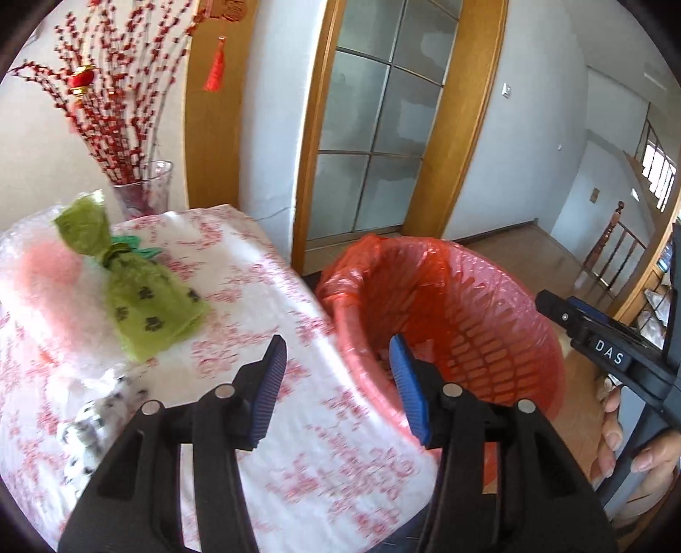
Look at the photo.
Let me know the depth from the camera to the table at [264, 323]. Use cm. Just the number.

21.4

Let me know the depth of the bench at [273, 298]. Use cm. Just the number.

23.9

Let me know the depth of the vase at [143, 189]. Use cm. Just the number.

33.9

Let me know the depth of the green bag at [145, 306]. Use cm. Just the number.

17.5

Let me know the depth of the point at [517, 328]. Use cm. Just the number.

30.1

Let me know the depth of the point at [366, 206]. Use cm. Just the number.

151.3

